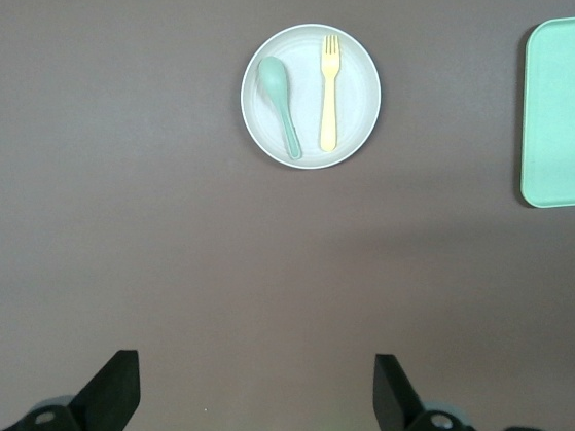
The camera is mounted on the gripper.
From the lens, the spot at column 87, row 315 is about 65.7 centimetres away.
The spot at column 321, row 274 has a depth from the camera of 63.9 centimetres.
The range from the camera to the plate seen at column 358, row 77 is 58.5 centimetres.
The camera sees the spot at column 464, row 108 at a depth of 59.3 centimetres.
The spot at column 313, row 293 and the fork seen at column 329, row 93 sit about 31.1 centimetres from each other.
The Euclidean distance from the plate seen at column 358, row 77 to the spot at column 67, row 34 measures 43.2 centimetres.
